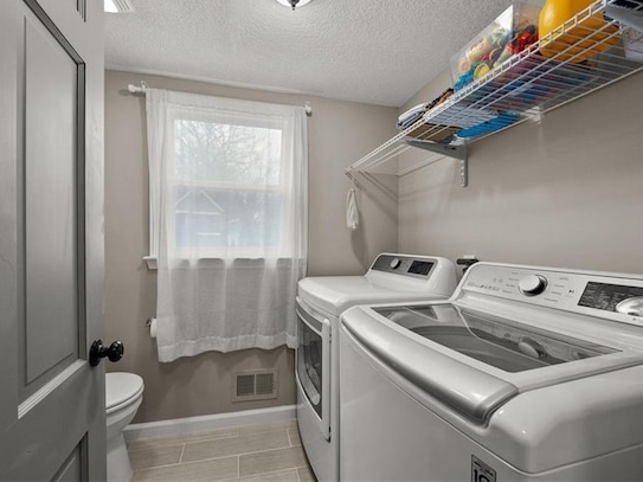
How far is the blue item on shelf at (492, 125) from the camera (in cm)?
143.2
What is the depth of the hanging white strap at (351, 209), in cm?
214.6
